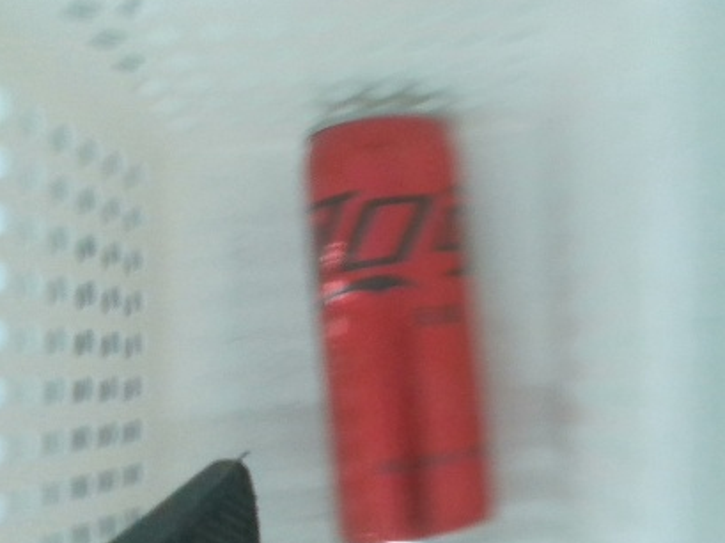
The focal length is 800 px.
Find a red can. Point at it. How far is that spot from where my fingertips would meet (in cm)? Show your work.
Where the fingertips would meet: at (508, 504), depth ≈ 11.9 cm
Red can: at (406, 412), depth ≈ 24.0 cm
Forward = object depth − fingertip depth = 24.0 − 11.9 = 12.1 cm
Right of the fingertips ≈ -2.7 cm
Down from the fingertips ≈ 0.2 cm
Distance = √(forward² + right² + down²) = √(12.1² + (-2.7)² + 0.2²) = 12.4 cm
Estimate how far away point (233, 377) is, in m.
0.309
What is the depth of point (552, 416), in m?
0.315
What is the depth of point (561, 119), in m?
0.326
